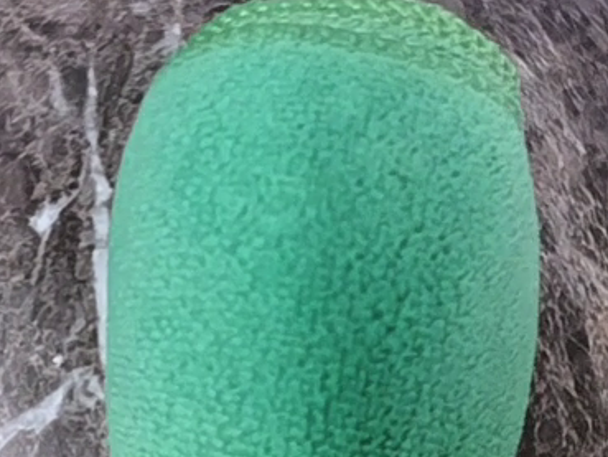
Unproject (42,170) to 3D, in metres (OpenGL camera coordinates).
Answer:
(-0.065, 0.015, -0.129)

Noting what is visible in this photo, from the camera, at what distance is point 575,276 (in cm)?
14.6

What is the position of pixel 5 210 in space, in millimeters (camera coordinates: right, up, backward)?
(-72, 5, -123)

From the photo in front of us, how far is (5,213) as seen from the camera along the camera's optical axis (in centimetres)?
12.3

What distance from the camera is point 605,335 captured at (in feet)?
0.46

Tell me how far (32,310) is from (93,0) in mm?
98

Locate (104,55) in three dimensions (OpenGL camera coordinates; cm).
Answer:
(-5.6, 4.9, -14.8)

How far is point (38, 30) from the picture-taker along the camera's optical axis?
14.8cm

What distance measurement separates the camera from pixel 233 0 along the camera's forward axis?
0.545 feet

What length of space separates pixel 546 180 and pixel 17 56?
159 mm

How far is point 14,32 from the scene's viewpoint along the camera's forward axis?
14.6cm

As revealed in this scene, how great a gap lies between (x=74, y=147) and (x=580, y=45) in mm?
182

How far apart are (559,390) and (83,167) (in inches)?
5.22

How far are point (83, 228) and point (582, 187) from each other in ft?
0.47

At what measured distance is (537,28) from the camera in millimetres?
191

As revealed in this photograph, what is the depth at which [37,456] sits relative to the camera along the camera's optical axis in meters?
0.10

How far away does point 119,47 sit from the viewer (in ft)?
0.49
